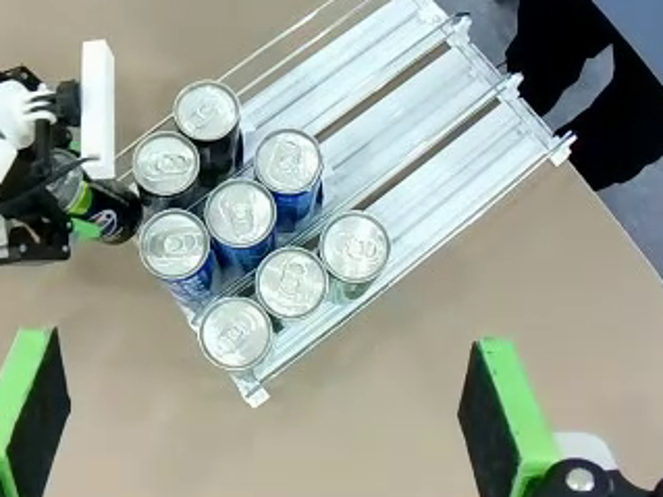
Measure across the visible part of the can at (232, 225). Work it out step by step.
True span ≈ 4.6 cm
Edges: (208, 225), (273, 225)
Apparent span = 273 − 208 = 65 px
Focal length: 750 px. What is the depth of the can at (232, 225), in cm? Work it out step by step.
Distance from the camera = focal length × true span ÷ apparent span = 750 × 4.6 ÷ 65 = 53.1 cm
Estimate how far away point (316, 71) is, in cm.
71.5
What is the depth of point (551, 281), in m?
0.642
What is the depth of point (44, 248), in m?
0.479
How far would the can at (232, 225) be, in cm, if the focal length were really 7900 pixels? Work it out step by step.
Distance from the camera = focal length × true span ÷ apparent span = 7900 × 4.6 ÷ 65 = 559.1 cm
